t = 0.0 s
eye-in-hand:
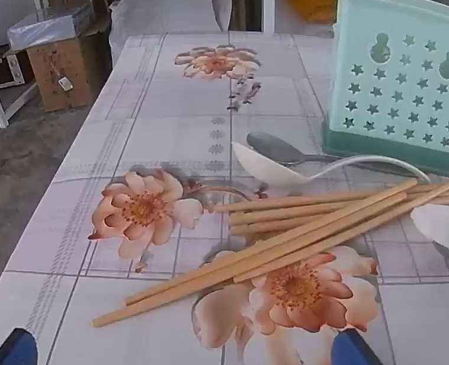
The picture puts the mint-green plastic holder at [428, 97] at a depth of 25.6 cm.
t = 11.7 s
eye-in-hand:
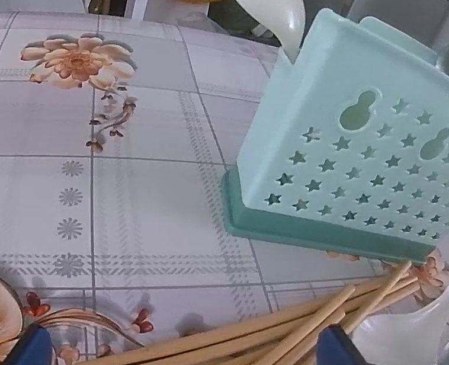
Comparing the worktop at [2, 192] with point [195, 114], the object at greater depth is point [195, 114].
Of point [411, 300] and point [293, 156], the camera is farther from point [411, 300].
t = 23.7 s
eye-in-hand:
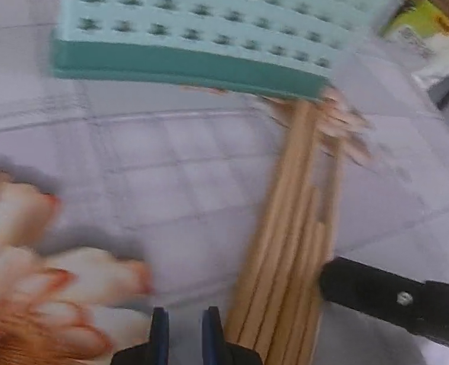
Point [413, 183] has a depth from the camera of 24.7 cm.
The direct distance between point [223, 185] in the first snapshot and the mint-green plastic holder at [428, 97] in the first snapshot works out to 18.4 cm.
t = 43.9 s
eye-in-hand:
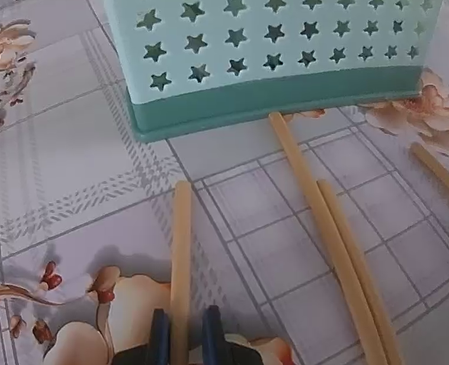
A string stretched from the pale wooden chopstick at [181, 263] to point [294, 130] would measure 9.3 cm.
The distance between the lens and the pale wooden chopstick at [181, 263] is 13.9 cm.
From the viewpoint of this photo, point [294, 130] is 18.7 cm away.
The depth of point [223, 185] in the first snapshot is 28.0 cm.
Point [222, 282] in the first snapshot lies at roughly 21.1 cm from the camera.
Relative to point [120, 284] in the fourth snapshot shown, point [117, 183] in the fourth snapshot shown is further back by 3.3 cm.
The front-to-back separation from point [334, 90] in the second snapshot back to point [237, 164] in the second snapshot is 7.7 cm.
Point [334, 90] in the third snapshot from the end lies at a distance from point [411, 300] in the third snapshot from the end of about 17.4 cm.
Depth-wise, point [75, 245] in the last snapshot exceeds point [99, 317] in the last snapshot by 2.0 cm.
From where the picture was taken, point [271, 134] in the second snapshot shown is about 18.6 cm away.
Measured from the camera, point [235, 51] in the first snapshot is 48.7 cm away.
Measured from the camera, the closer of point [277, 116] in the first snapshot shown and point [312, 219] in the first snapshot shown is point [312, 219] in the first snapshot shown.
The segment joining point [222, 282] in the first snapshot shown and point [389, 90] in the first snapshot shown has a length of 19.7 cm.
